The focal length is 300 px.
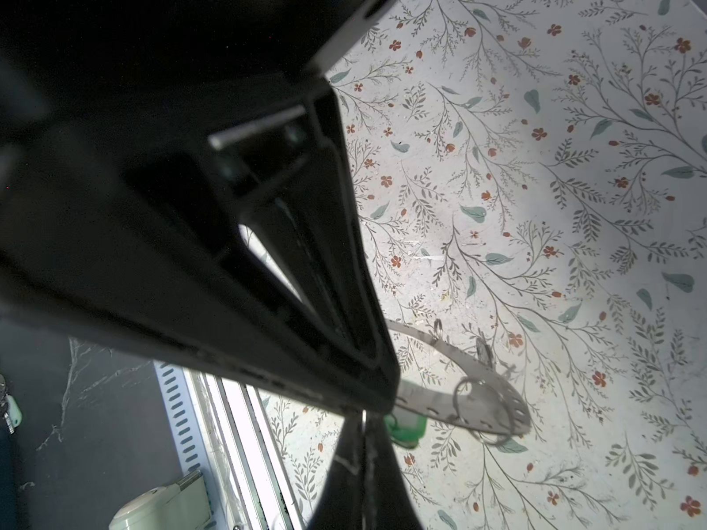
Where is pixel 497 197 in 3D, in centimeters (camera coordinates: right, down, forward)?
(18.1, -8.0, 36.6)

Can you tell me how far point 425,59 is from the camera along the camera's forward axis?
1.361ft

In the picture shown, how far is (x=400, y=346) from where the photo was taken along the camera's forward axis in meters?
0.366

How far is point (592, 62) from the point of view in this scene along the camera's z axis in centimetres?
36.4

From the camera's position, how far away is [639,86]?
347 mm

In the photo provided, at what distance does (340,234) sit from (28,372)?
0.653m

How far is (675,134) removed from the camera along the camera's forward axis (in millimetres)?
331

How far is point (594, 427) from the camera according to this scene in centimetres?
31.0

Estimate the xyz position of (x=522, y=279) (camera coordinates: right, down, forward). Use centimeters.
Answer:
(20.1, 1.6, 34.6)

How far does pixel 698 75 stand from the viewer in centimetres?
33.4

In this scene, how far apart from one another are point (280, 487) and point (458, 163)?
44.2 cm

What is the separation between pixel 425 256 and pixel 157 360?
13.51 inches

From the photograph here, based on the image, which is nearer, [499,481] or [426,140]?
[499,481]

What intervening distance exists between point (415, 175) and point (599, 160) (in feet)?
0.726

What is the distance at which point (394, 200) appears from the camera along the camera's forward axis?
394 mm
